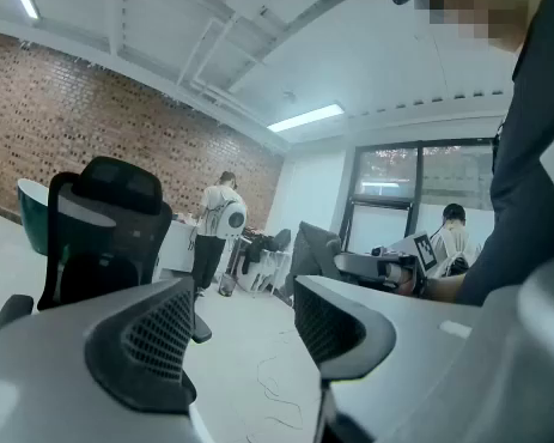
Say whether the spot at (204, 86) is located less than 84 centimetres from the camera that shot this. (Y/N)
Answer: N
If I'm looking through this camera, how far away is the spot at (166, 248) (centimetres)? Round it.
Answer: 203 centimetres
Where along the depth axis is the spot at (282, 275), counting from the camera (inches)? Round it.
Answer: 116 inches
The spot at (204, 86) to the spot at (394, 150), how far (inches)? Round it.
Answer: 113 inches
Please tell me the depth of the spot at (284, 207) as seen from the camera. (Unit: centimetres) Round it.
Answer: 333 centimetres
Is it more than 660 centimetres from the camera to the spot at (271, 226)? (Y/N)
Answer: N
